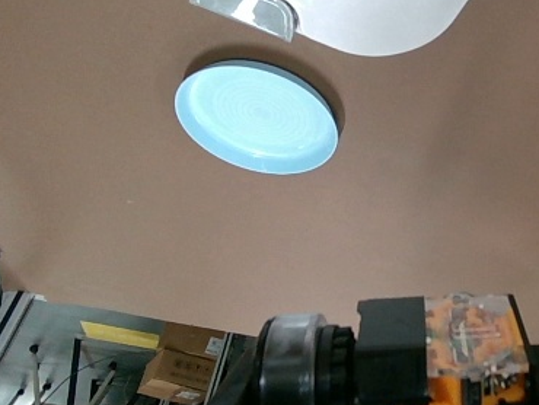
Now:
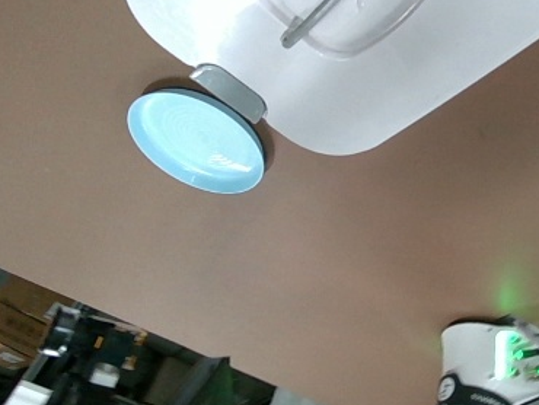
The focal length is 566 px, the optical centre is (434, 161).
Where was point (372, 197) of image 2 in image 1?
[467, 126]
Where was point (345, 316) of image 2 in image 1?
[477, 276]
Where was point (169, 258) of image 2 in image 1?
[278, 261]
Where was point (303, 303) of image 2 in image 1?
[428, 273]
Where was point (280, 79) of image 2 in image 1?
out of view
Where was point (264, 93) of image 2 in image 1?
out of view
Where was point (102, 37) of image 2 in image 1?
[118, 28]
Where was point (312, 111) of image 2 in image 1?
out of view
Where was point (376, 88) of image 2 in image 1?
out of view
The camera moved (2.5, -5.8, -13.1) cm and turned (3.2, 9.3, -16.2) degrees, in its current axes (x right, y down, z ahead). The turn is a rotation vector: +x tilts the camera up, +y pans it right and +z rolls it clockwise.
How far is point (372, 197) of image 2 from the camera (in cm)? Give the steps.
Match in image 1: (467, 126)
Lens distortion: small
Corrected for the turn = (467, 126) rotated by (-3.2, -9.3, 16.2) degrees = (380, 155)
Disparity in y = 155 - 197 = -42 px
Pixels from centre = 155 - 161 = -6 px
Depth = (focal length * move down - pixels from centre * move ahead) / disparity = (566 * (-5.8) - (-6) * (-13.1)) / (-42) = (-3282.8 - 78.6) / (-42) = -3361.4 / (-42) = 80.0 cm
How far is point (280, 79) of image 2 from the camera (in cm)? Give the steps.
Match in image 1: out of view, so can't triangulate
Estimated depth ~ 44.9 cm
